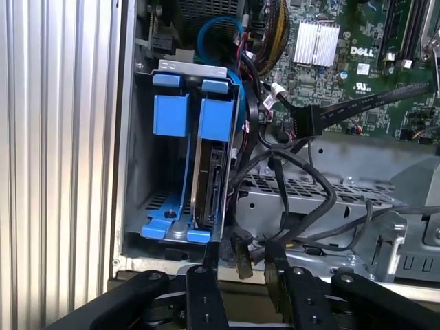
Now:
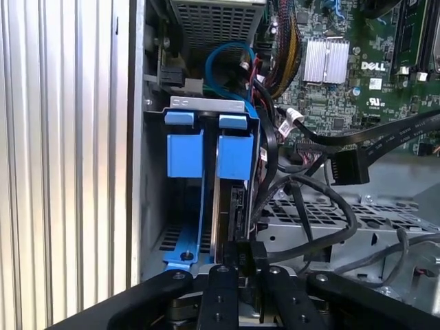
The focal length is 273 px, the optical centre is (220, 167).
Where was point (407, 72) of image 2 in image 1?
[393, 58]
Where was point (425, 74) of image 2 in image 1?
[410, 61]
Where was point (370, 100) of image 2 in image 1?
[357, 84]
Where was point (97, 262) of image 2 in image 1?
[90, 226]
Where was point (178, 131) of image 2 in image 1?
[165, 93]
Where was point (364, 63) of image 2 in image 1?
[353, 48]
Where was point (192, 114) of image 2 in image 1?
[178, 77]
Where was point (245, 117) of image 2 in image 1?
[227, 83]
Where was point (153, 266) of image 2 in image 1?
[138, 221]
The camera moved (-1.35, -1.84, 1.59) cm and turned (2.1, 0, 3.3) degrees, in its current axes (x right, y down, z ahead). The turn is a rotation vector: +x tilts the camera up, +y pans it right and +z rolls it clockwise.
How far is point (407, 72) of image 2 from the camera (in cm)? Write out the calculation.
Same point in image 1: (393, 58)
Lens distortion: small
Without the rotation = (393, 58) rotated by (-2.1, 0, -3.3) degrees = (384, 60)
Disparity in x = 384 - 407 = -23 px
Pixels from centre = 384 - 220 = 164 px
Depth = (focal length * move right - pixels from centre * move ahead) / disparity = (273 * (-1.35) - 164 * 1.59) / (-23) = (-368.55 - 260.76) / (-23) = -629.31 / (-23) = 27.4 cm
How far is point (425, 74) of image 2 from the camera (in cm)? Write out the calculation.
Same point in image 1: (410, 61)
Lens distortion: small
Without the rotation = (410, 61) rotated by (-2.1, 0, -3.3) degrees = (401, 62)
Disparity in x = 401 - 425 = -24 px
Pixels from centre = 401 - 220 = 181 px
Depth = (focal length * move right - pixels from centre * move ahead) / disparity = (273 * (-1.35) - 181 * 1.59) / (-24) = (-368.55 - 287.79) / (-24) = -656.34 / (-24) = 27.3 cm
